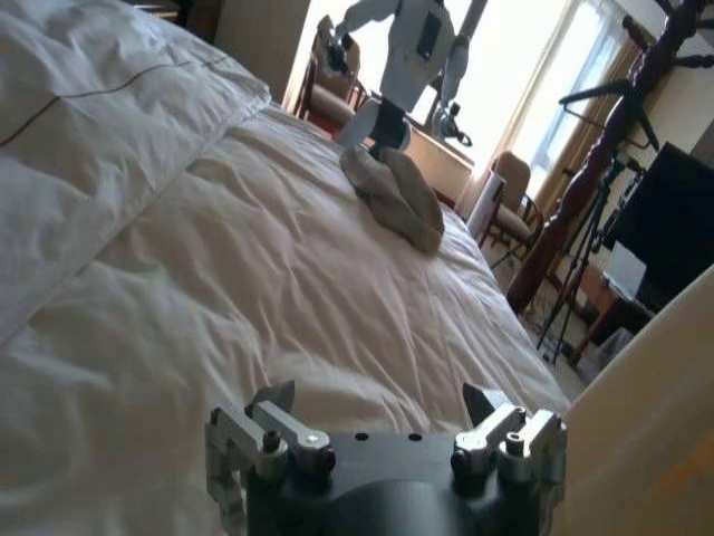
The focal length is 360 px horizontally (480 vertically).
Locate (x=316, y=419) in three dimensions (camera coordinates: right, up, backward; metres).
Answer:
(-0.067, -0.160, -0.518)

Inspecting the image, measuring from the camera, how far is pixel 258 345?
1.850 feet

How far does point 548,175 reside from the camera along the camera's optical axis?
4746 millimetres

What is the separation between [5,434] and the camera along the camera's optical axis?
0.335 meters

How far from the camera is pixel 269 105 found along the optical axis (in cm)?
143.8

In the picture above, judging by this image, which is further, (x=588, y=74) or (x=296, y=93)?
(x=588, y=74)

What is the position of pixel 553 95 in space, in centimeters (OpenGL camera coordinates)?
(236.5, 162.1, -446.1)

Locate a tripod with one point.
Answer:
(576,279)

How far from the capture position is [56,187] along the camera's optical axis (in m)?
0.491

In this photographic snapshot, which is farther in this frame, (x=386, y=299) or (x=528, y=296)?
(x=528, y=296)

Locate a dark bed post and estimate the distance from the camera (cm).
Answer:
[580,191], 142.6 cm

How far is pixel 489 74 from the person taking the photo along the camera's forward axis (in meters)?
4.404

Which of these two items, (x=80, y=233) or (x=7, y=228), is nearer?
(x=7, y=228)

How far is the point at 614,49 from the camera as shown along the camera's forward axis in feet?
14.085

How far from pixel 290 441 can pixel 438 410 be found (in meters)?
0.582

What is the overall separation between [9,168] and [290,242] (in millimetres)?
453

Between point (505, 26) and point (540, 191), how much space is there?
1.623m

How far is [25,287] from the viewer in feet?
1.362

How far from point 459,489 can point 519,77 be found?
5.033 meters
